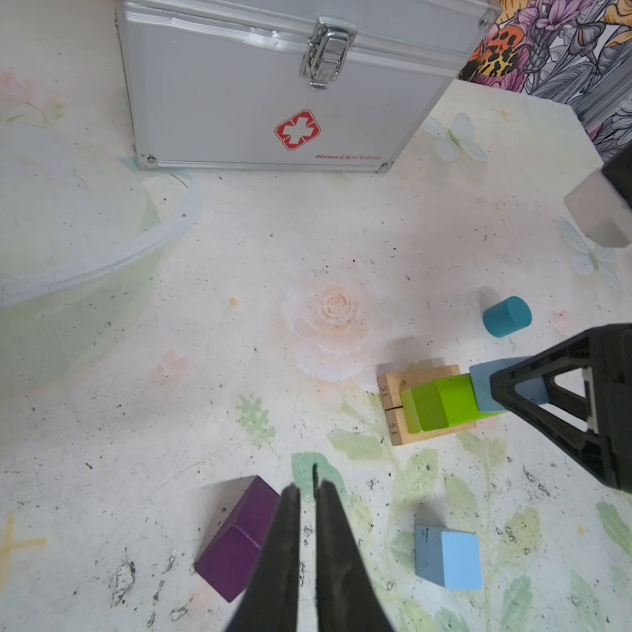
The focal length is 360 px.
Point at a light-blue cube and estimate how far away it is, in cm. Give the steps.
Location: (447, 551)
Edges: (415, 558), (480, 558)
Size in the image = 480 - 415 = 65 px
True size ≈ 4.1 cm
Depth = focal length × true size / size in the image = 360 × 4.1 / 65 = 22.7 cm
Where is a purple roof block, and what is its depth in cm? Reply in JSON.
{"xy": [226, 562], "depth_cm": 19.8}
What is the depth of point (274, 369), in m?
0.265
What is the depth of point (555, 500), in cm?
30.9
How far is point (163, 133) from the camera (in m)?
0.265
